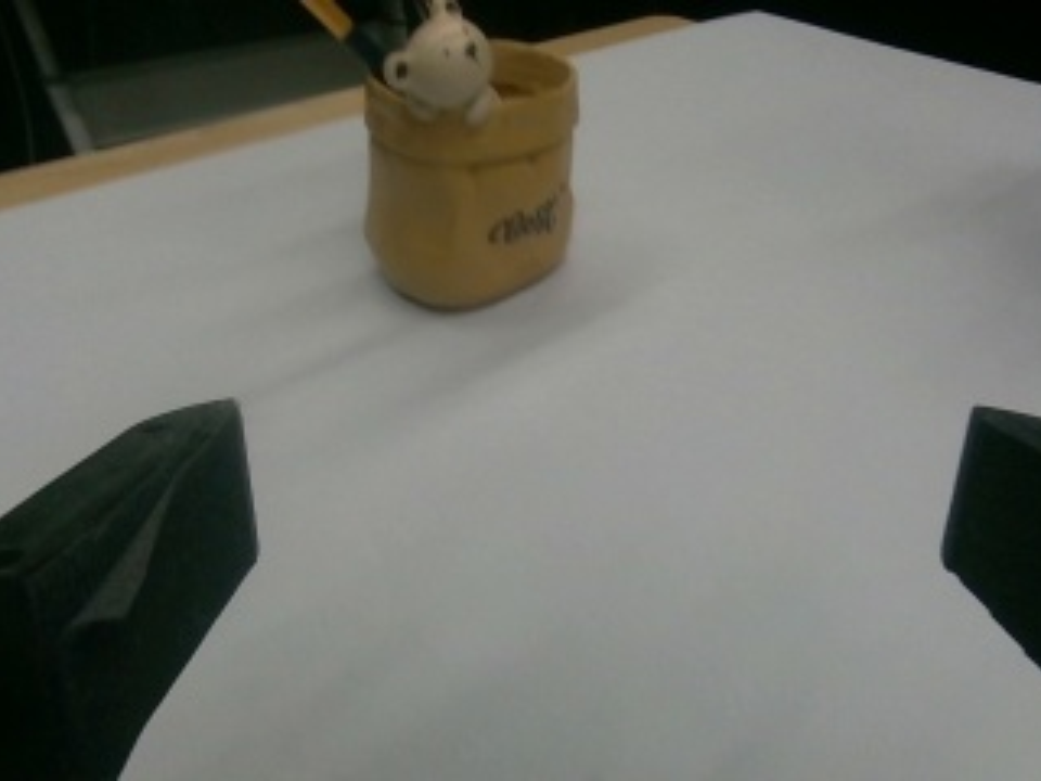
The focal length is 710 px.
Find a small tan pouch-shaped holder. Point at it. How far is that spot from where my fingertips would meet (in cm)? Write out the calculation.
Where the fingertips would meet: at (588, 438), depth ≈ 11.4 cm
Small tan pouch-shaped holder: at (473, 203), depth ≈ 24.5 cm
Ahead = object depth − fingertip depth = 24.5 − 11.4 = 13.1 cm
Right of the fingertips ≈ -2.9 cm
Down from the fingertips ≈ -7.3 cm
Total distance = √(ahead² + right² + down²) = √(13.1² + (-2.9)² + (-7.3)²) = 15.3 cm
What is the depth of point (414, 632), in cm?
17.4
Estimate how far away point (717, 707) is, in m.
0.16
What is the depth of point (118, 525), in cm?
6.3
